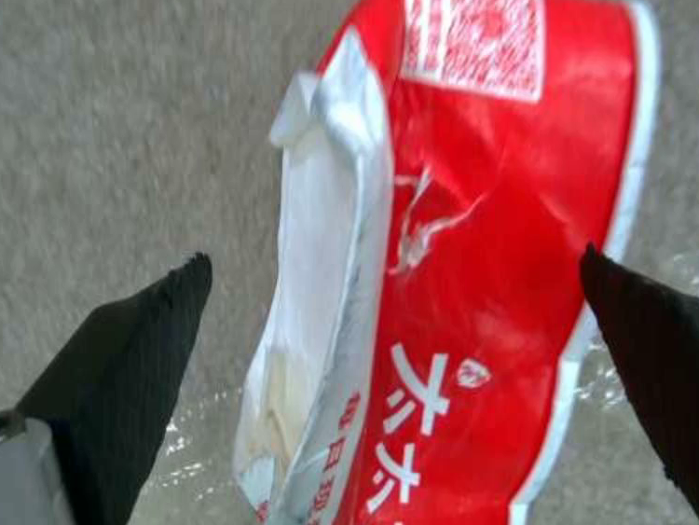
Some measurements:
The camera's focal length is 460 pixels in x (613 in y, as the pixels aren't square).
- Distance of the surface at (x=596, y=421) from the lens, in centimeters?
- 15.4 cm
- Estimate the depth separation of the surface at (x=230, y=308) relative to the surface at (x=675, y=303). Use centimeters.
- 7.2 cm
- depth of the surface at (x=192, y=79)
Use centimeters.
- 14.9 cm
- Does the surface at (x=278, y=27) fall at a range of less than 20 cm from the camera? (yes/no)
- yes
